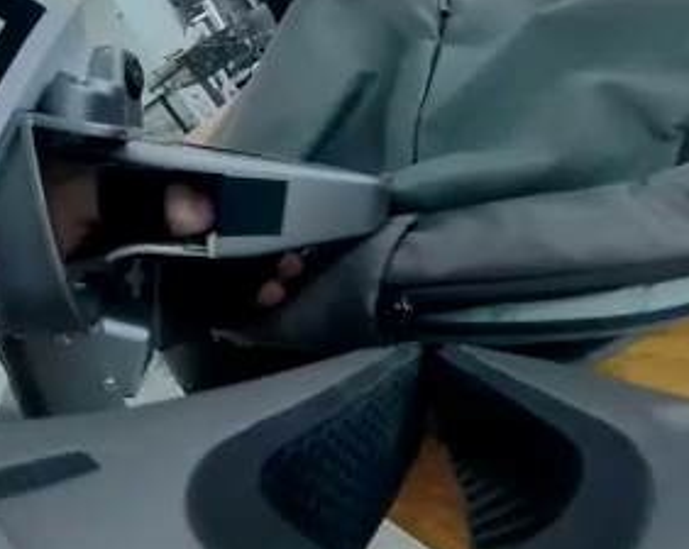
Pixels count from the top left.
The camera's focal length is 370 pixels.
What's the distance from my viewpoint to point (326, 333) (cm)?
16.4 centimetres
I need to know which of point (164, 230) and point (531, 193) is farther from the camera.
Point (531, 193)
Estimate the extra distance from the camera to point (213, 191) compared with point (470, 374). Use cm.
2.1 centimetres
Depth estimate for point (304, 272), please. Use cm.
17.3 centimetres
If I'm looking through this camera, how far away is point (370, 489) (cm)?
10.1 centimetres
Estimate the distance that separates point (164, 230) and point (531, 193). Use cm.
14.1 centimetres
